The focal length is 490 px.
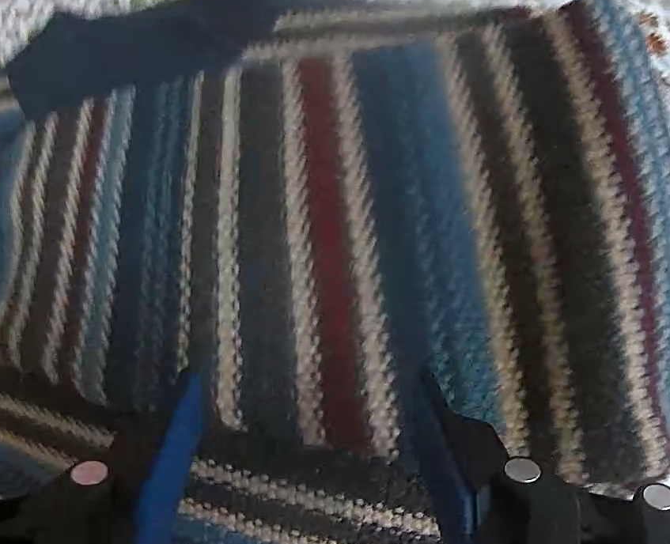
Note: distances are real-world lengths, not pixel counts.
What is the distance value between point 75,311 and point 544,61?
8.46 inches

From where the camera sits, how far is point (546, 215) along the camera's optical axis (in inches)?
5.81

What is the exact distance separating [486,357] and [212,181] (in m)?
0.122

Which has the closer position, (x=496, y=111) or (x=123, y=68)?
(x=496, y=111)

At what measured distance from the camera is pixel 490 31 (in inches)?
6.53

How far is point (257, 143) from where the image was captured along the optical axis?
0.610ft

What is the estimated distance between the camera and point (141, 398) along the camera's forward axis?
17.4 cm

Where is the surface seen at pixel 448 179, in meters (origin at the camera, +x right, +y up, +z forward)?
(0.040, 0.032, 0.164)

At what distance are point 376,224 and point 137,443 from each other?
0.111 m

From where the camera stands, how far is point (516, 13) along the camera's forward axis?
0.548ft

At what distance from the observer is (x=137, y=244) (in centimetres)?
18.9

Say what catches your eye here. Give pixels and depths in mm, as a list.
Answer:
- striped sweater [344, 205]: 172 mm

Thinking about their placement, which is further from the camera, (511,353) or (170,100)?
(170,100)

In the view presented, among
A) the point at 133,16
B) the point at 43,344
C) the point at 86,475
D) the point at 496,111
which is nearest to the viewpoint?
the point at 86,475

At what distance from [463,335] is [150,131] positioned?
6.17 inches

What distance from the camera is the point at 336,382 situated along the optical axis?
0.527 ft

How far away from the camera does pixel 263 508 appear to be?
166mm

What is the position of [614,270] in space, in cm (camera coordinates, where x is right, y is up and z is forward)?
(8.8, 0.0, 13.5)
